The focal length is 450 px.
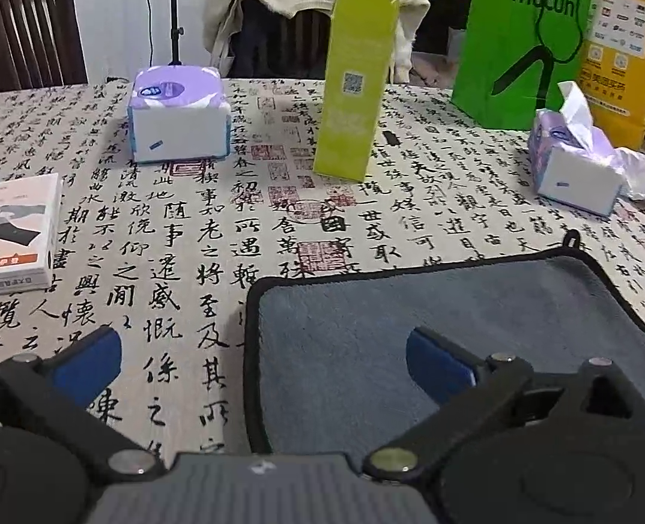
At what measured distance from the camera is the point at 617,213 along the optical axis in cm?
45.4

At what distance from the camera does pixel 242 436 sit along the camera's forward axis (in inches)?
8.78

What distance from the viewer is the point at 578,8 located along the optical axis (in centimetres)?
49.7

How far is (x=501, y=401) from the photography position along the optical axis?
0.264 ft

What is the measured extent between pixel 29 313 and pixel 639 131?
85.4 cm

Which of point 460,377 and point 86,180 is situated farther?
point 86,180

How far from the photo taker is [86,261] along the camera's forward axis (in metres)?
0.306

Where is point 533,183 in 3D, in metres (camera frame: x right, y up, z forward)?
(0.252, 0.086, 0.483)

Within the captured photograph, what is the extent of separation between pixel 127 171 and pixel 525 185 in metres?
0.435

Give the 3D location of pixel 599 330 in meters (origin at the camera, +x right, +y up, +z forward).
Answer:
(0.204, -0.054, 0.281)

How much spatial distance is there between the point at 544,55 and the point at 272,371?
0.582 metres

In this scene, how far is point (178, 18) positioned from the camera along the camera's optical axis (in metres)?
1.486

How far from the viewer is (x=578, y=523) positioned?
0.045 meters

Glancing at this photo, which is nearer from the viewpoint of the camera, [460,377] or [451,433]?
[451,433]

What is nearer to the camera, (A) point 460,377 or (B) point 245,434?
(A) point 460,377

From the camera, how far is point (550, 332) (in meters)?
0.281

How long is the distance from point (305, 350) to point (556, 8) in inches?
22.85

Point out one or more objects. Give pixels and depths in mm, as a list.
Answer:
- lime carton [355,79]: 370 mm
- sealed tissue pack [181,115]: 396 mm
- table [208,205]: 378 mm
- open tissue pack [574,163]: 421 mm
